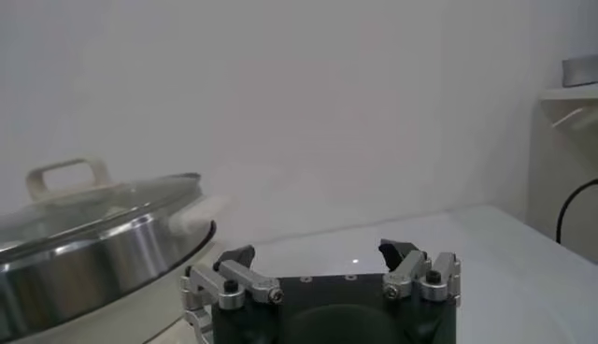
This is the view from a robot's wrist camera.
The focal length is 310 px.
### what is distance between the spot at pixel (525,78) and the spot at pixel (385,202)
A) 538 mm
B) 238 mm
C) 358 mm
C

### what is distance between the spot at pixel (576,239) and the spot at pixel (532,322)
A) 105 mm
B) 51 mm
C) 446 mm
D) 216 mm
C

### what is distance between the spot at pixel (355,261) and the spot at pixel (496,239)
A) 242 mm
B) 408 mm
A

### what depth is the spot at pixel (525,78) at
A) 963 mm
B) 582 mm
C) 2637 mm
D) 1593 mm
B

